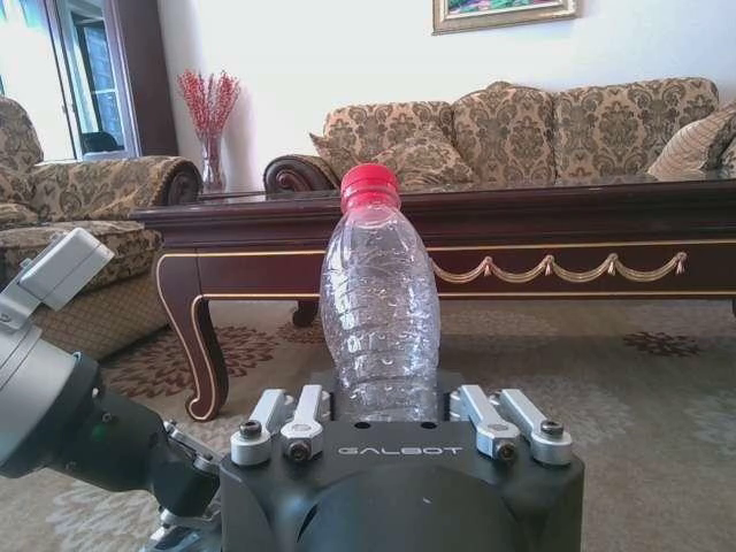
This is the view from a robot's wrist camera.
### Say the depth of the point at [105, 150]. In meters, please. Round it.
Its depth is about 2.9 meters.

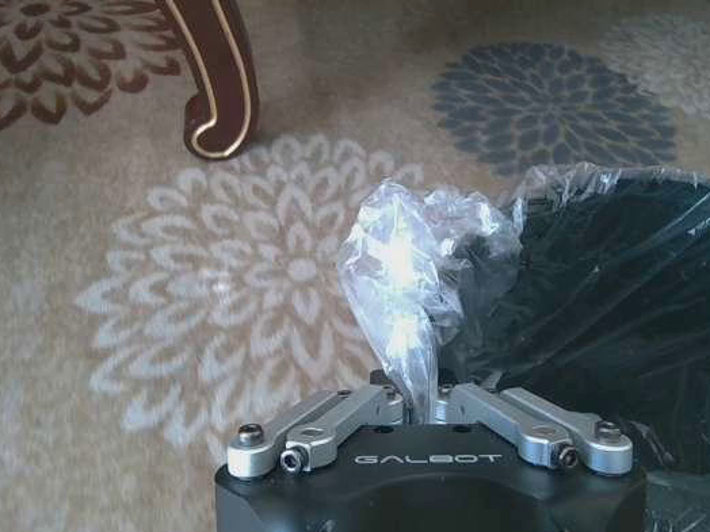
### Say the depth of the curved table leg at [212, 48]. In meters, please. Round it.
Its depth is about 0.6 meters.

